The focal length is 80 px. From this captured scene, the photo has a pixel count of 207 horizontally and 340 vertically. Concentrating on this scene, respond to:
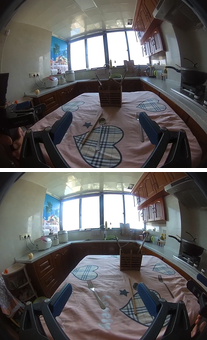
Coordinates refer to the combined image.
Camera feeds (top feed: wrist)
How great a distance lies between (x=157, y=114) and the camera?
0.331m

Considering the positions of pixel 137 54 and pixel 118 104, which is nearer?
pixel 118 104

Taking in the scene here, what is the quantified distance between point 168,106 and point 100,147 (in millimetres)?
472

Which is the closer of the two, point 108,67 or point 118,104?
point 118,104

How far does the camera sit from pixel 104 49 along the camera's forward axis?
225.4 cm

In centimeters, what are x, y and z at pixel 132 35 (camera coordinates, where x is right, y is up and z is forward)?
(84.7, 163.7, 197.2)

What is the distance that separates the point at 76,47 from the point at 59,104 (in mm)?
2104

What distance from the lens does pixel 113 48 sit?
2.209m

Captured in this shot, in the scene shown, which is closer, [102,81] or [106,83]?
[106,83]

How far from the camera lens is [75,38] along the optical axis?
7.493 feet

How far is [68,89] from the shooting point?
60.43 inches

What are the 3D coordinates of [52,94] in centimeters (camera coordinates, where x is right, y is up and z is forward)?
(-85.9, -10.3, 108.2)

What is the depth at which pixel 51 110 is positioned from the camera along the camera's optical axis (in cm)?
103.8

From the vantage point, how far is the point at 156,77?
1.303 metres

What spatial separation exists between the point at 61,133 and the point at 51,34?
2.460 m

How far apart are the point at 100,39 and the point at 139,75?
5.427ft

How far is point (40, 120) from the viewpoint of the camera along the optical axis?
0.344 metres
